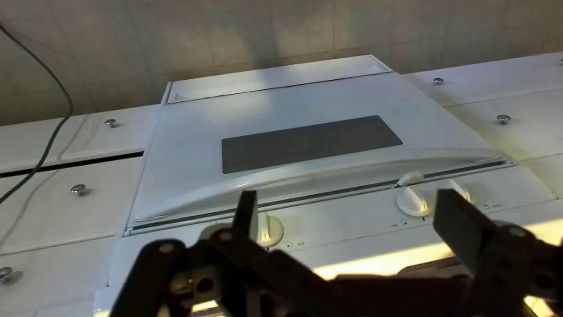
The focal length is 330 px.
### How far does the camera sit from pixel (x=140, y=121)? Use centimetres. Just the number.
100.4

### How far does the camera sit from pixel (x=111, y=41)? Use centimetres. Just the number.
113.6

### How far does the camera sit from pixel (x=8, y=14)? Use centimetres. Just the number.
105.5

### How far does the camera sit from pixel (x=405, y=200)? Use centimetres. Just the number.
55.3

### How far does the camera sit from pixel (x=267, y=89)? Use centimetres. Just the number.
103.8

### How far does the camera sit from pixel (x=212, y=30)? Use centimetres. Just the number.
115.5

